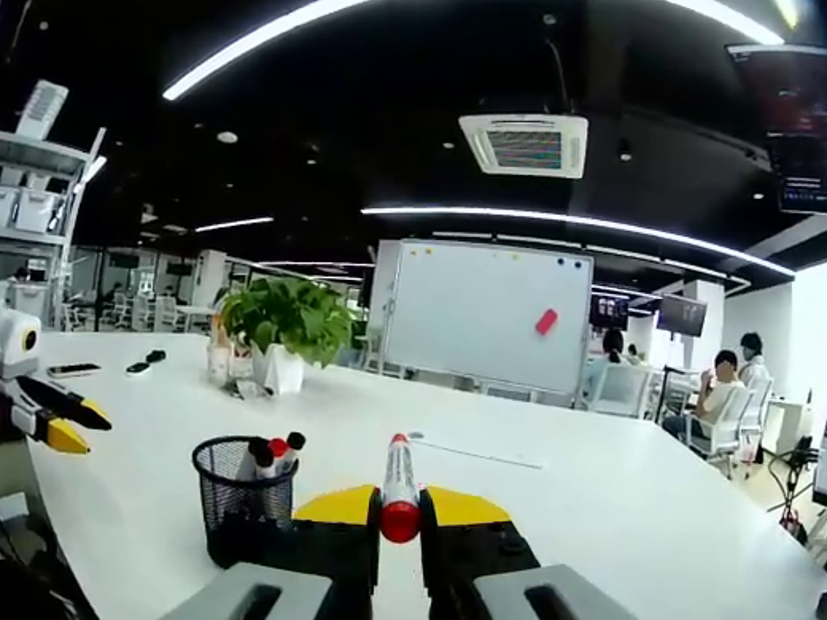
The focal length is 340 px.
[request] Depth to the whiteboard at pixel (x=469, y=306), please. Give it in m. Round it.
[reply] 1.43 metres, roughly.
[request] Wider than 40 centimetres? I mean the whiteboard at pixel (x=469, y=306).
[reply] Yes.
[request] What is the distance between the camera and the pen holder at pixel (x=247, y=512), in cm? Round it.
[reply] Maybe 21 centimetres.
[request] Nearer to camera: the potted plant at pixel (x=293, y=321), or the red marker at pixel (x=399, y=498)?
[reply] That's the red marker.
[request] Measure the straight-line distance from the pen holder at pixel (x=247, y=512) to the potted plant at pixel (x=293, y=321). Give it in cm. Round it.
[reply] The distance is about 58 centimetres.
